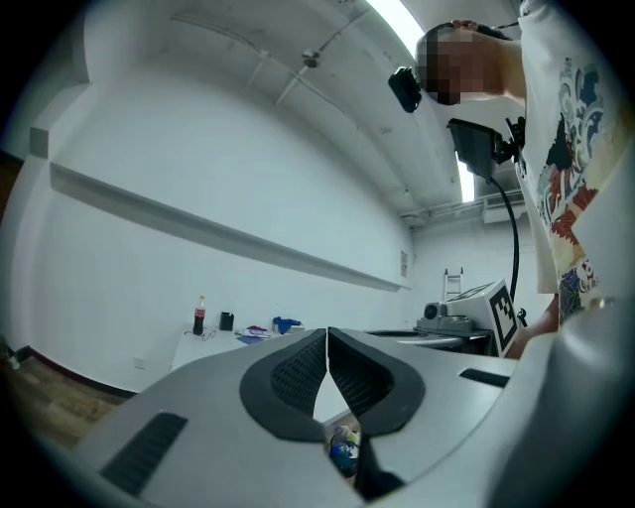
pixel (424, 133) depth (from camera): 156.1 cm
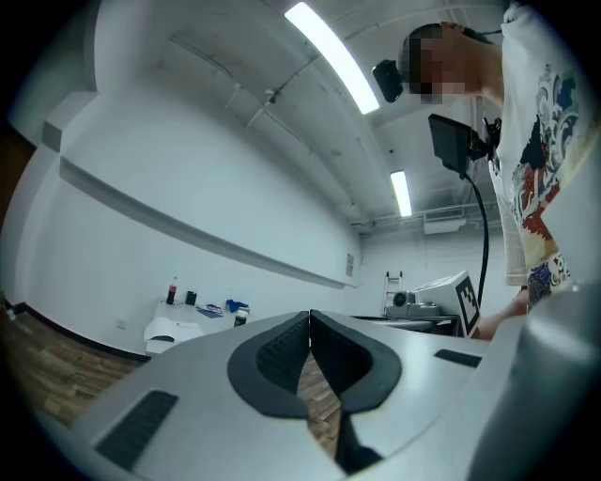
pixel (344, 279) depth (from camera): 323.6 cm
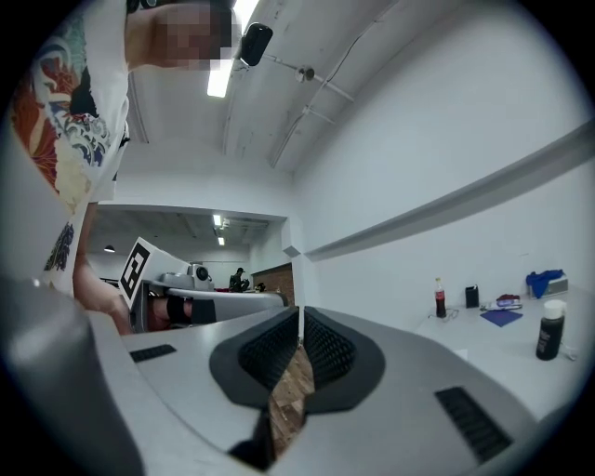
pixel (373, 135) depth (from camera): 114.4 cm
